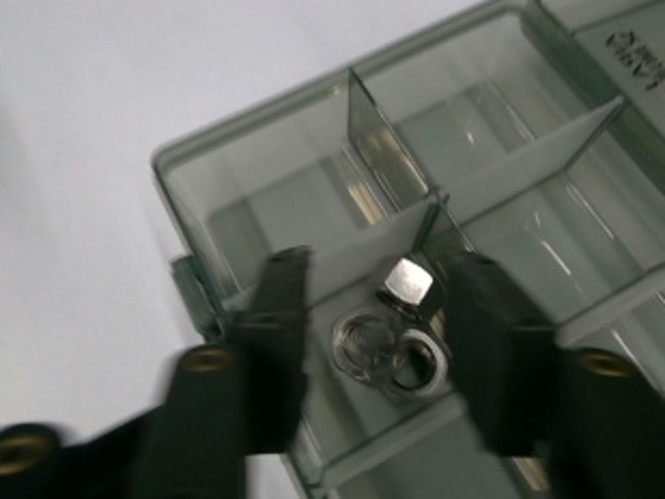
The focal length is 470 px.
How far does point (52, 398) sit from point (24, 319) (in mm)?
30

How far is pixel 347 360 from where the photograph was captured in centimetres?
15.0

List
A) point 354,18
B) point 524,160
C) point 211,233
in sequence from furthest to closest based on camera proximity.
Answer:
point 354,18 → point 211,233 → point 524,160

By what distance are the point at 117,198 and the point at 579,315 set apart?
166mm

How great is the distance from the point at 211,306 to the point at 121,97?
115 millimetres

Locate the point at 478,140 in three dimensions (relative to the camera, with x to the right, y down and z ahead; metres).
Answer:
(0.055, -0.041, 0.177)

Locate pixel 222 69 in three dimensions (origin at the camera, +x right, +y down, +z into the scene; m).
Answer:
(-0.045, -0.074, 0.191)

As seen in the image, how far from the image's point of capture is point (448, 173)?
6.81 inches

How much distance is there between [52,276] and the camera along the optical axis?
163mm

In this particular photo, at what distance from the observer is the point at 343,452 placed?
141 mm

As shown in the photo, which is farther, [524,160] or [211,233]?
[211,233]

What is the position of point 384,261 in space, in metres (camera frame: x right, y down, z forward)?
(0.016, 0.004, 0.148)

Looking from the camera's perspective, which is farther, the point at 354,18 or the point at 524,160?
the point at 354,18

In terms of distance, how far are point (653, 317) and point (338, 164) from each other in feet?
0.386

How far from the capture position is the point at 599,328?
14.5cm

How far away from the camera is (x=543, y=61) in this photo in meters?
0.155

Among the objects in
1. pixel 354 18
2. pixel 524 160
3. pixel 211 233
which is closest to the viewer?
pixel 524 160

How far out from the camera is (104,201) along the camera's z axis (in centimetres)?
17.3

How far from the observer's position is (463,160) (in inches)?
6.87

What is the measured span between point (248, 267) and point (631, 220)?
0.443ft

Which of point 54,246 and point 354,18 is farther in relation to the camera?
point 354,18

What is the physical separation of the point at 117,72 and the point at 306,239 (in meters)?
0.110

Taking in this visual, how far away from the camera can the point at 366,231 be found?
0.398ft
